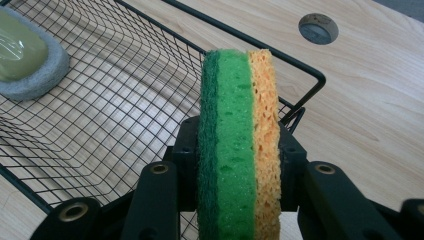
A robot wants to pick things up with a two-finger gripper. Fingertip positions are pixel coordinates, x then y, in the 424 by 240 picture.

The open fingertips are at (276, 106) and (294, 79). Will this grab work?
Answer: Yes

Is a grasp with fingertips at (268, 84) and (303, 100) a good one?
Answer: No

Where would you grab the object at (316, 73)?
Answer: [[272, 109], [304, 78]]

